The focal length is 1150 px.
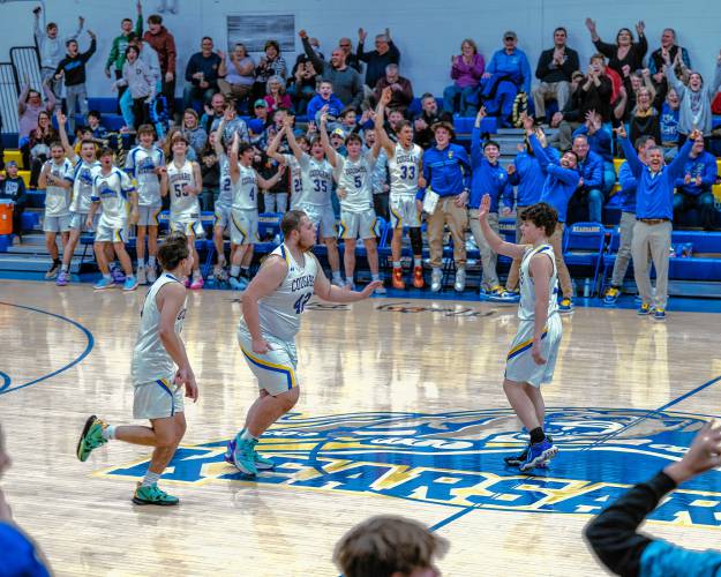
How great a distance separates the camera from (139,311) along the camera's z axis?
48.5ft

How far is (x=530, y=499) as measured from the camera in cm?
675

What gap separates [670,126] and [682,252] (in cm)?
228

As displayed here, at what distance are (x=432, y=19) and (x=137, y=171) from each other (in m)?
6.97

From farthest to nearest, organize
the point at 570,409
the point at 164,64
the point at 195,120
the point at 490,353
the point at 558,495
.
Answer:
the point at 164,64
the point at 195,120
the point at 490,353
the point at 570,409
the point at 558,495

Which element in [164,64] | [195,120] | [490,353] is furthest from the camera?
[164,64]

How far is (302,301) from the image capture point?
743 centimetres

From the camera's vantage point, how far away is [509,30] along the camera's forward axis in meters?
20.1

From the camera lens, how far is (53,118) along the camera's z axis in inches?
871

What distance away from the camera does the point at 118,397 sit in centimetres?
962

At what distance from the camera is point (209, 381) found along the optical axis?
33.5ft

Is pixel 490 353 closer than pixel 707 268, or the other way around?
pixel 490 353

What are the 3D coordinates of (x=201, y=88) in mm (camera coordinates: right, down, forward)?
(-2873, -3612, 20672)

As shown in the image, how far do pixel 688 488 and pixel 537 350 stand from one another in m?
1.24

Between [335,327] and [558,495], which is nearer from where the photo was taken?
[558,495]

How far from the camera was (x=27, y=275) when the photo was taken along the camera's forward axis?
1861cm

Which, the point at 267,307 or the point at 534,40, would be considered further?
the point at 534,40

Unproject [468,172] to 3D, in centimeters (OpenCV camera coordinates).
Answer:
(153, -164, 1620)

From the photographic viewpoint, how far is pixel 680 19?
755 inches

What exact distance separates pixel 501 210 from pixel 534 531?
36.0ft

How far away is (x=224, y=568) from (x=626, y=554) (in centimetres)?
349

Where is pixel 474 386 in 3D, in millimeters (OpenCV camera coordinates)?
(1004, 857, 10070)

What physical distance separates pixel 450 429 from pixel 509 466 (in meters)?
1.09
